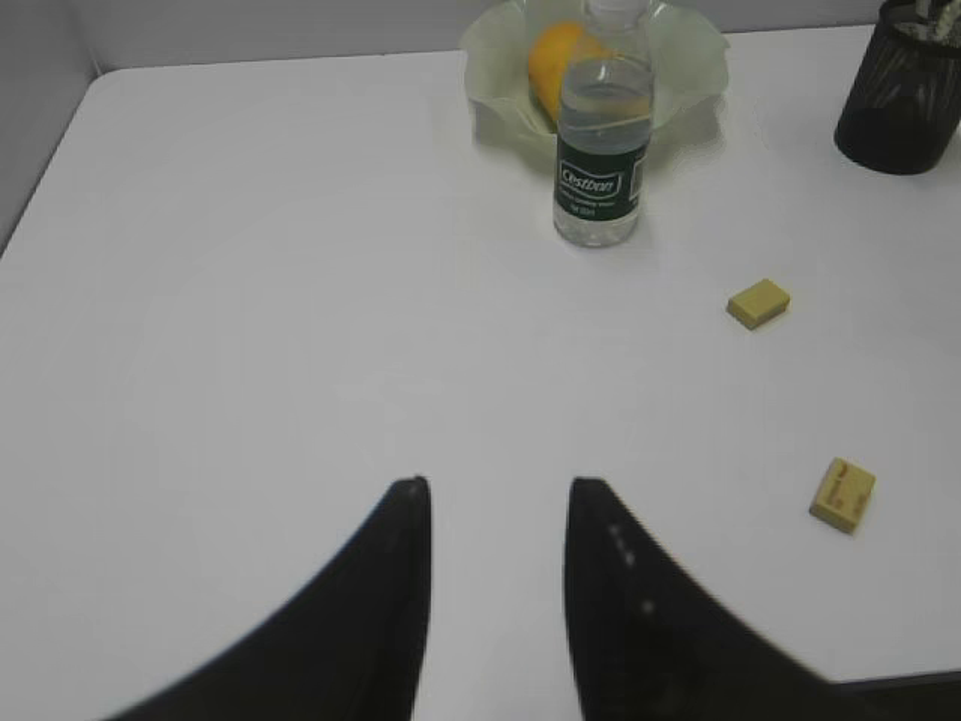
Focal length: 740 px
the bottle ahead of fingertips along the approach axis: 35 centimeters
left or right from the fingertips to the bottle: right
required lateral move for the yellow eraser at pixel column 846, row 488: right
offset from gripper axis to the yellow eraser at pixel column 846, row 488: right: 18 centimeters, down: 13 centimeters
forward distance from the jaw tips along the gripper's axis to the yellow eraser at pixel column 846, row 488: 22 centimeters
